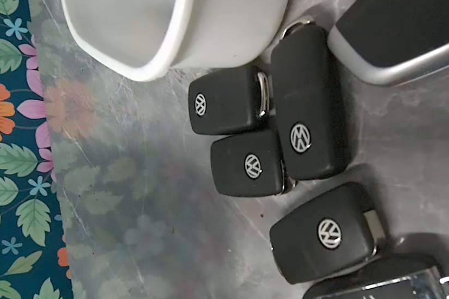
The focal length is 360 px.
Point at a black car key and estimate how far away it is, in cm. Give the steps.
Pixel: (327, 235)
Endpoints: (310, 200), (340, 270)
Apparent size = sqrt((340 - 310)**2 + (270 - 200)**2) = 76 px
Actual size ~ 3.2 cm
Depth = focal length * actual size / apparent size = 360 * 3.2 / 76 = 15.2 cm
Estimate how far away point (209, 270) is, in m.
0.266
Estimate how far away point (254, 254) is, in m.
0.226
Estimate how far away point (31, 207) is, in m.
0.644
